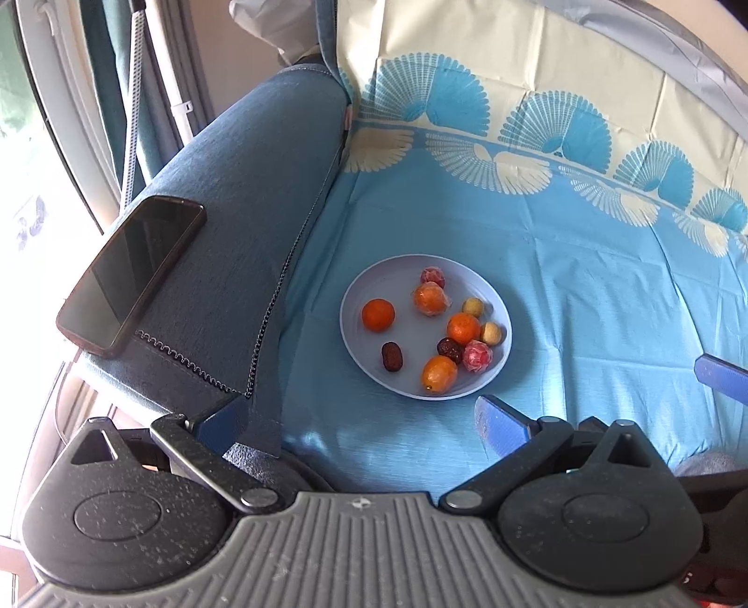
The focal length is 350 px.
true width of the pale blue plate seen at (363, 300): 19.6 cm.
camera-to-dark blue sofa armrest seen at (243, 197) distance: 33.0 cm.
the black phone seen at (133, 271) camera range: 23.3 cm.
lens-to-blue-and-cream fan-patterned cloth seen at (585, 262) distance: 47.1 cm.
